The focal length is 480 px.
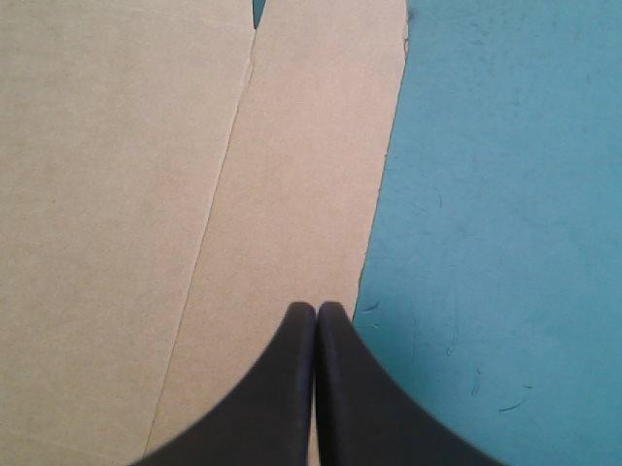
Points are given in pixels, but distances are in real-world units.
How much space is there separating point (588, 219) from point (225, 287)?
0.680 feet

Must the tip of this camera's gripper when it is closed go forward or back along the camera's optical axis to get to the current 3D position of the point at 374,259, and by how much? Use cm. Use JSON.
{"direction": "forward", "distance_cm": 15.4}

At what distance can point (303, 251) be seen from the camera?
0.283 meters

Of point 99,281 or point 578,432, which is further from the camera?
point 99,281

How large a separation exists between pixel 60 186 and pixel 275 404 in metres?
0.285

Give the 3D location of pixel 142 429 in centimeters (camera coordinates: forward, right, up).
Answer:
(27.1, -9.4, -12.3)

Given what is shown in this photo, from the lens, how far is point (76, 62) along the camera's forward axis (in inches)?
12.95

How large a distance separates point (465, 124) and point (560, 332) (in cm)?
12.6

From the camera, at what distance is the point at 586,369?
9.86 inches

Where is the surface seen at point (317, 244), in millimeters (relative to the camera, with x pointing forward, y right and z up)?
(283, 4, -20)

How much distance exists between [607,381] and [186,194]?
25.5cm

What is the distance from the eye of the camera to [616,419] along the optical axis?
24.4 cm

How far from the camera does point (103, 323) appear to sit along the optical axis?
287 millimetres

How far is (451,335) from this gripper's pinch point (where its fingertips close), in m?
0.163

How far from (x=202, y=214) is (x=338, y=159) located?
0.295ft

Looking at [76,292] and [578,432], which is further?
[76,292]

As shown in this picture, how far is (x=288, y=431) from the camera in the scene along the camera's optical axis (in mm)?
67

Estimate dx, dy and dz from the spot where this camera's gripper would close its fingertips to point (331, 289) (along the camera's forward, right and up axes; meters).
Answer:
(0.154, 0.011, -0.014)

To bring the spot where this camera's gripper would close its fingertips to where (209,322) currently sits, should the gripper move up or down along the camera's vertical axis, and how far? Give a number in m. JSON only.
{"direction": "down", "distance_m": 0.033}

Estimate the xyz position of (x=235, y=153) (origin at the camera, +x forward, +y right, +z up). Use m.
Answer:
(0.302, -0.047, 0.036)

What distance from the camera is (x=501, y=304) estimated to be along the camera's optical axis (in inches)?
10.34

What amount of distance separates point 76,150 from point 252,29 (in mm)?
140

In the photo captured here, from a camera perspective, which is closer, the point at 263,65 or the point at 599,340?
the point at 599,340

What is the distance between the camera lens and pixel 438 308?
0.266 metres

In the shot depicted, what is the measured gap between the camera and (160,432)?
0.270 m
